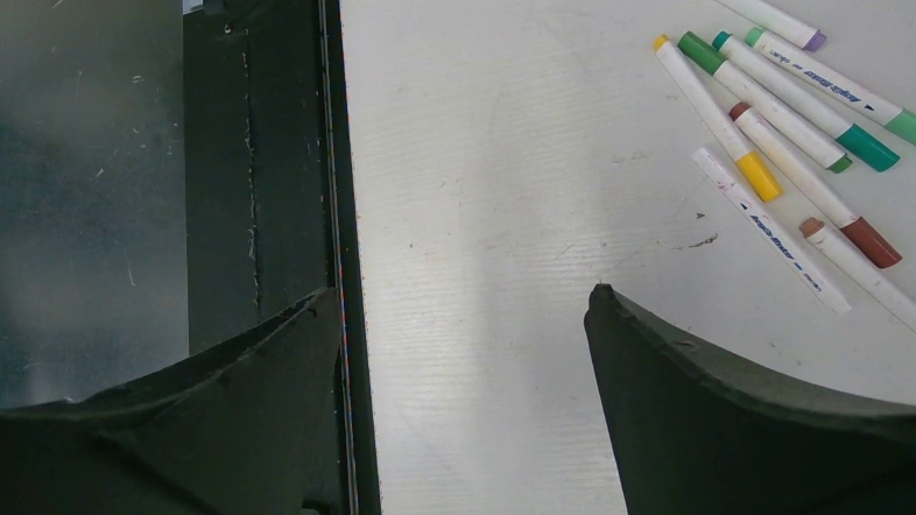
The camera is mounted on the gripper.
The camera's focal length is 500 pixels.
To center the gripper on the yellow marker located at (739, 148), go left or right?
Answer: Right.
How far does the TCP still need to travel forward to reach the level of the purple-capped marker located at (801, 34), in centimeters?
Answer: 20.0 cm.
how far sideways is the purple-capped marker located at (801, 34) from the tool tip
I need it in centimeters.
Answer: Right: 19.9 cm.
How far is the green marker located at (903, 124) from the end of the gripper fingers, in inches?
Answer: 11.4 in.
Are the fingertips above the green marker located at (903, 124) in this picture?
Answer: No.
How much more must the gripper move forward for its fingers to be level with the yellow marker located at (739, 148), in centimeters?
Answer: 15.2 cm.
